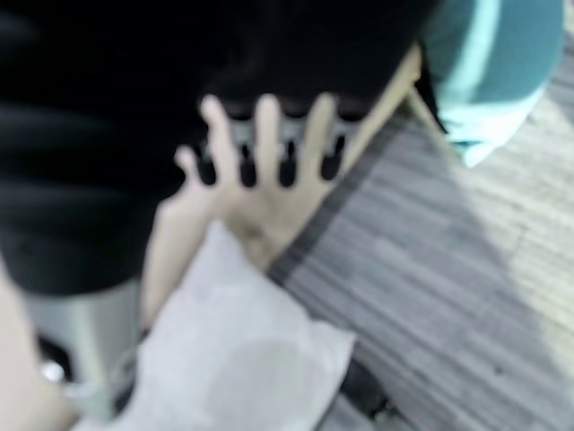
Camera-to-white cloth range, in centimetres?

36.2

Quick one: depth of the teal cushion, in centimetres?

51.4

